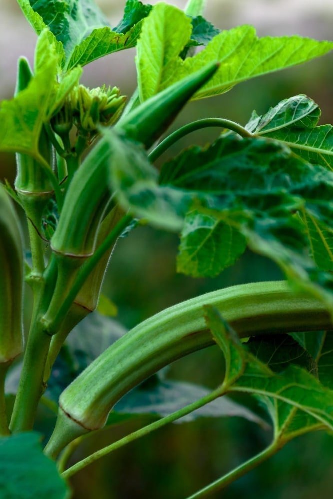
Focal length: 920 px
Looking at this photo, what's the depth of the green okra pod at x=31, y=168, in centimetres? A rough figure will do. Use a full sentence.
The camera is separated from the green okra pod at x=31, y=168 by 53 cm.

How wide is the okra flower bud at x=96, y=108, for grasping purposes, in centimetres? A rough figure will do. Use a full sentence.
The estimated width of the okra flower bud at x=96, y=108 is 3 cm.

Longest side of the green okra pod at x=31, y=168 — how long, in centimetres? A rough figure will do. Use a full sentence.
Judging from the image, the green okra pod at x=31, y=168 is about 10 cm long.

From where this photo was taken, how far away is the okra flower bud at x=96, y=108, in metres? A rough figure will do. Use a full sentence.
The okra flower bud at x=96, y=108 is at a depth of 0.51 m.

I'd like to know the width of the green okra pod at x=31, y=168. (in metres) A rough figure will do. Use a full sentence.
The green okra pod at x=31, y=168 is roughly 0.02 m across.

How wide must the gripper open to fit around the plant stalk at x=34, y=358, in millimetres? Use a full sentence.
The physical width of the plant stalk at x=34, y=358 comes out to 12 mm.

